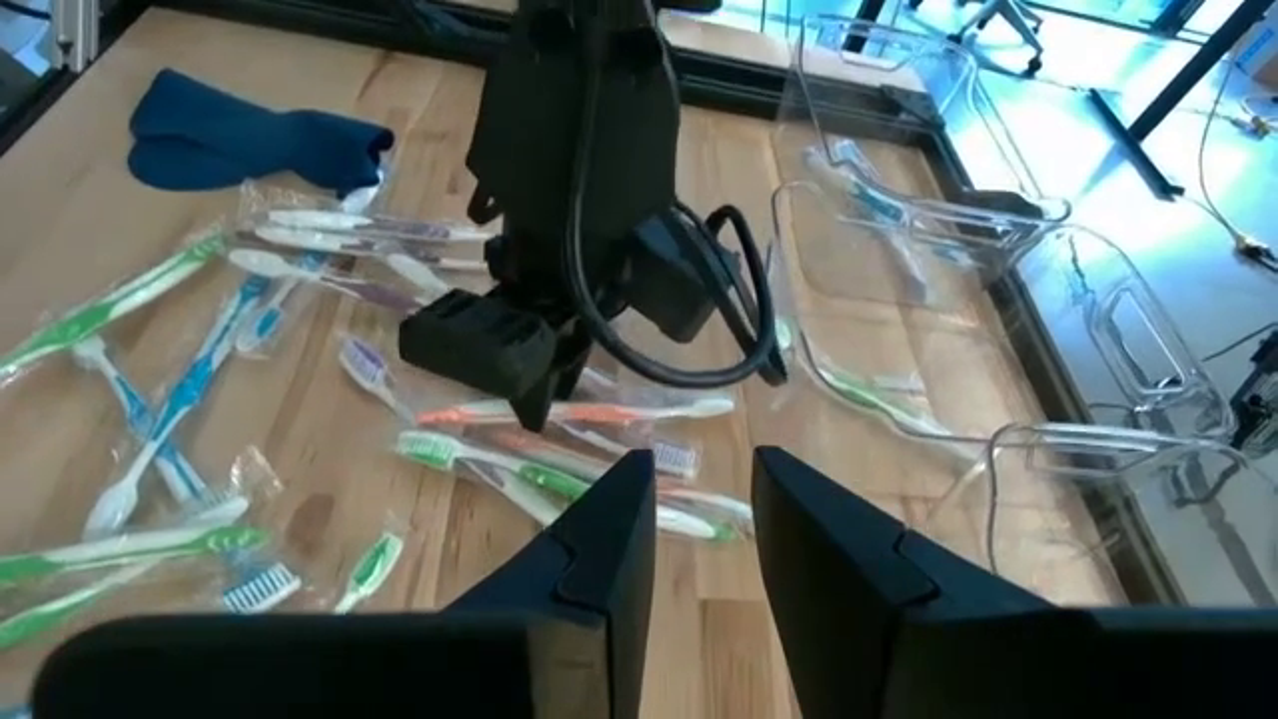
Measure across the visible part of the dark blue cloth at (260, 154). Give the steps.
Real size: about 17.5 cm
Edges: (130, 120), (371, 184)
Size in pixels = sqrt((371 - 130)^2 + (184 - 120)^2) = 249 px
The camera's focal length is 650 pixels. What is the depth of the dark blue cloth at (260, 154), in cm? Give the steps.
Distance from the camera = focal length * real size / size in pixels = 650 * 17.5 / 249 = 45.7 cm
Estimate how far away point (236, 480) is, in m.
0.316
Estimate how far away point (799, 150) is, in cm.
60.7
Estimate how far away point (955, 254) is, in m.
0.538
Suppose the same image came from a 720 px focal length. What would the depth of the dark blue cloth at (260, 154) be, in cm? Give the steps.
Distance from the camera = focal length * real size / size in pixels = 720 * 17.5 / 249 = 50.6 cm
